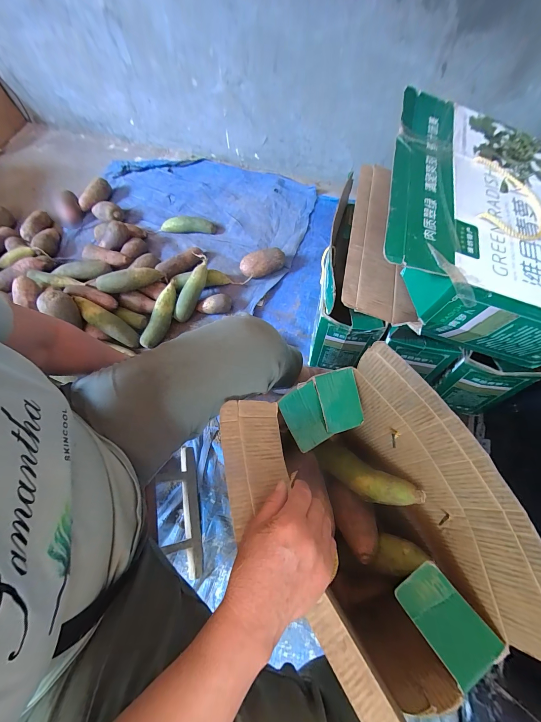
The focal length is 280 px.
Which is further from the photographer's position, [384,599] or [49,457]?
[384,599]

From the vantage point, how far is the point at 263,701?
0.249 m

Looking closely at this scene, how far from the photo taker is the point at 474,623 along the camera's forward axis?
0.303m

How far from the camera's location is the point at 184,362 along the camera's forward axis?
13.13 inches

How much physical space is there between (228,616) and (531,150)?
738mm

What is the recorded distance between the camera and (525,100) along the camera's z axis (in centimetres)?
74.6

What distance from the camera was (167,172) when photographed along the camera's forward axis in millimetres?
1054

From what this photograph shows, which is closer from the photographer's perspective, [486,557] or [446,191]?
[486,557]

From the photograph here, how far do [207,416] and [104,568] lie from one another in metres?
0.185

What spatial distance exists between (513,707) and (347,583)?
278mm

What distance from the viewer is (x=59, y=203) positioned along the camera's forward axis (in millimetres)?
971

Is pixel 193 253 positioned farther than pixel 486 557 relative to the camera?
Yes

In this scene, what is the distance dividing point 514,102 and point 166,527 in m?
1.427

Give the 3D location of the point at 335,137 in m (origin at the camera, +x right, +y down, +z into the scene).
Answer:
(0.221, -0.754, 0.930)

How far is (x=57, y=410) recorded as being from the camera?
261 mm

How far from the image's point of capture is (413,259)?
339 millimetres

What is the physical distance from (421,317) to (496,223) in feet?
0.518

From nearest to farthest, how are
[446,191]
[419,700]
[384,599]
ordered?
[419,700] < [446,191] < [384,599]

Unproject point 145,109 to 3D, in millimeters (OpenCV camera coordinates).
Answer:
(-422, -849, 932)

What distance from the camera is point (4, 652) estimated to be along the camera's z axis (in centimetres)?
17.3

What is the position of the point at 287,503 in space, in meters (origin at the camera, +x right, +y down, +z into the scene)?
(0.016, 0.142, 0.273)

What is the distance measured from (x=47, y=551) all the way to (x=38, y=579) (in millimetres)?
17

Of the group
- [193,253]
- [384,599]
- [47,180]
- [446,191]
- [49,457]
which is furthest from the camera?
[47,180]
